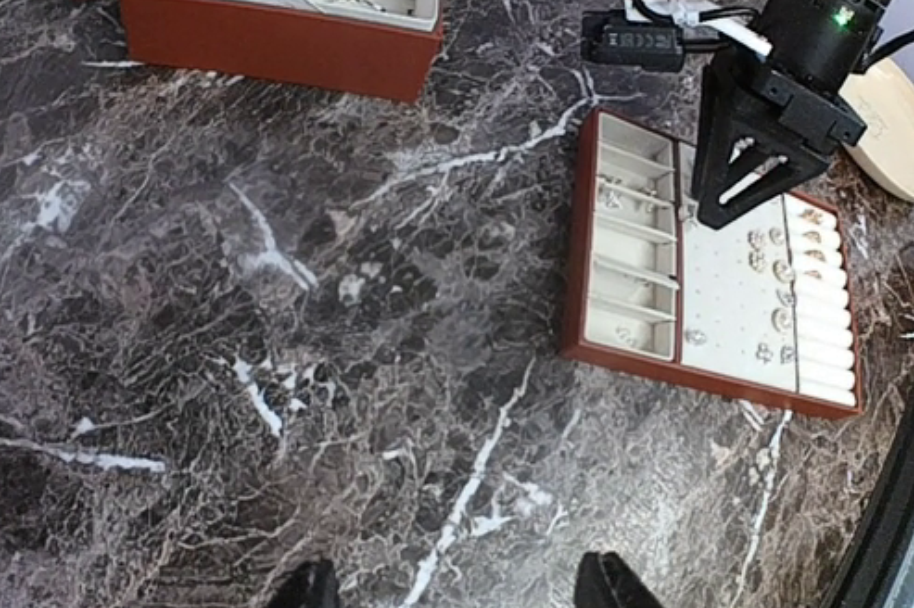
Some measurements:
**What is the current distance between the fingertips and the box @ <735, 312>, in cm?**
Close to 29.7 centimetres.

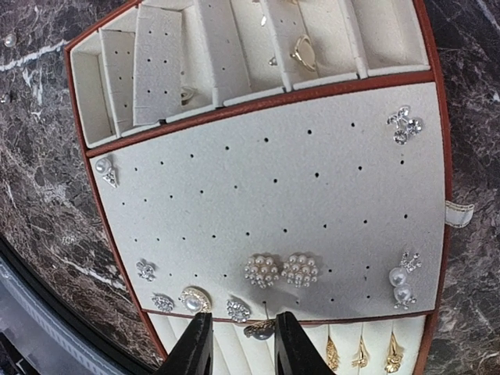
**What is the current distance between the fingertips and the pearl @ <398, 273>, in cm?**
Close to 6.0 centimetres.

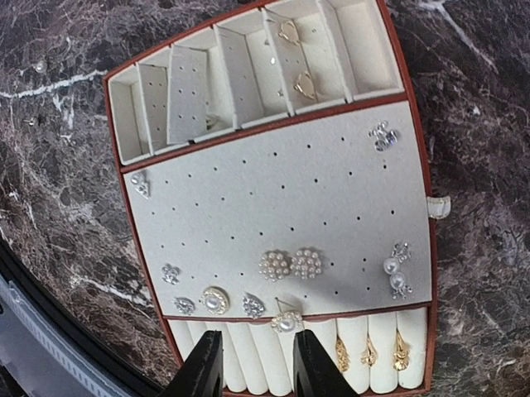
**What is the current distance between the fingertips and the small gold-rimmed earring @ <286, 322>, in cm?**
Close to 3.9 centimetres.

